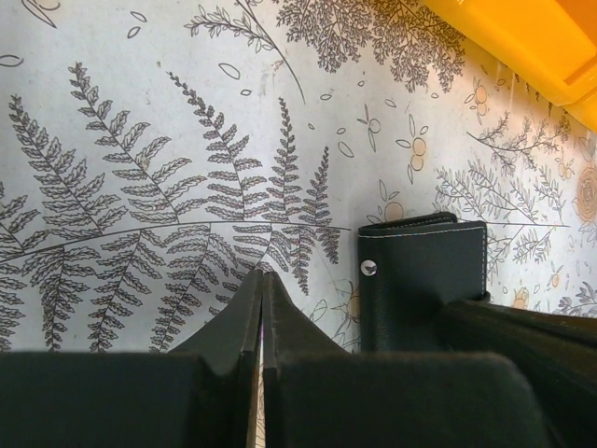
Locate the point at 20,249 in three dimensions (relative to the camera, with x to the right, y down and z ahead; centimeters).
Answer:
(-7.9, 0.7, 10.7)

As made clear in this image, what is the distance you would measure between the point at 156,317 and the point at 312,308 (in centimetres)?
6.6

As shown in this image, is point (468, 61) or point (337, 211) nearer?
point (337, 211)

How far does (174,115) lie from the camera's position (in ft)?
0.43

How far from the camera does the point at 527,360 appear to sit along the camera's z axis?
14.9cm

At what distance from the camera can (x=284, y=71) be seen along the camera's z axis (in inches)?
6.13

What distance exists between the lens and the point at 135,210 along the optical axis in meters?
0.13

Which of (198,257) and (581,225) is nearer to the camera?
(198,257)

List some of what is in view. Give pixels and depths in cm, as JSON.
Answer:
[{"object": "holder", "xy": [423, 271], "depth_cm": 18.2}]

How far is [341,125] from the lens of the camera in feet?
0.57

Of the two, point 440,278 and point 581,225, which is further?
point 581,225

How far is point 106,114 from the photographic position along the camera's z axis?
11.9 cm

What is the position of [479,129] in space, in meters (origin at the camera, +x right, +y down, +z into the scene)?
(0.101, -0.053, 0.233)

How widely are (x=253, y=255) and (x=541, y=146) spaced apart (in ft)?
0.73

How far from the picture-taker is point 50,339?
0.11 m

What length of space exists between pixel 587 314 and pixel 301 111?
30.4 centimetres

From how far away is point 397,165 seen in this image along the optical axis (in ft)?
0.64

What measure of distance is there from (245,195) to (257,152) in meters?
0.02
